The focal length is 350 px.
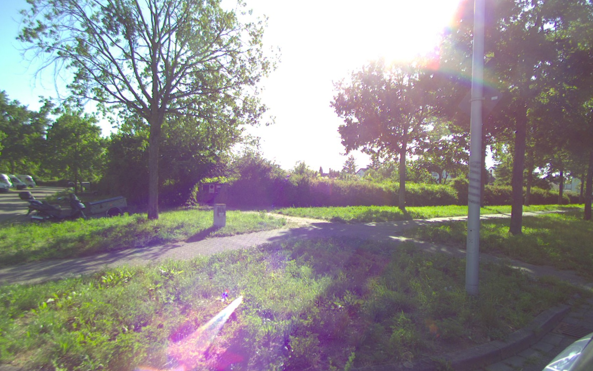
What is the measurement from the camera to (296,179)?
24.6 m

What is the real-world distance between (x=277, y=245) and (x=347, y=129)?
13323 millimetres

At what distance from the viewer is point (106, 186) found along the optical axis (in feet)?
112

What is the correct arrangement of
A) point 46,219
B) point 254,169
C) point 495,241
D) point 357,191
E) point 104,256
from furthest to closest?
point 357,191 > point 254,169 > point 46,219 > point 495,241 > point 104,256

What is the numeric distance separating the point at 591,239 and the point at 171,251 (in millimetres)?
11521

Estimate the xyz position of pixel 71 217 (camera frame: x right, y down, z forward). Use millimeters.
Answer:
(-8845, 1228, 13259)

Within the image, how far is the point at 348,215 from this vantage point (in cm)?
1504

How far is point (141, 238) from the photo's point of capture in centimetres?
835

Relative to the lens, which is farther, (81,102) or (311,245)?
(81,102)

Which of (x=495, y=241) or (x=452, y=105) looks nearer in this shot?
(x=495, y=241)

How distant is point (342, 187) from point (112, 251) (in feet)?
71.6

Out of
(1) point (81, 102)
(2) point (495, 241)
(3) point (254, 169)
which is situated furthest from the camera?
(3) point (254, 169)

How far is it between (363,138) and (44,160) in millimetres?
22875

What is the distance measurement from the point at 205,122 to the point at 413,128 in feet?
43.5

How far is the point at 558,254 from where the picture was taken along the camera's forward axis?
27.5 ft

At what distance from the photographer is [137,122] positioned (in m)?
12.4

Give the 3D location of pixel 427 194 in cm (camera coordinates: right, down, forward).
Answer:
(1198, 84, 3306)

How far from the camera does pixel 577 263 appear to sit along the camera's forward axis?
306 inches

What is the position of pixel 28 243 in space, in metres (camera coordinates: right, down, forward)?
(-6.02, 1.25, 7.52)

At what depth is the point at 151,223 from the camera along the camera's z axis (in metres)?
10.1

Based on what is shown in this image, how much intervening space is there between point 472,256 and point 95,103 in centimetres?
1164

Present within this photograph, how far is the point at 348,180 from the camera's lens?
29642 mm

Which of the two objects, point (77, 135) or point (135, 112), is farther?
point (77, 135)
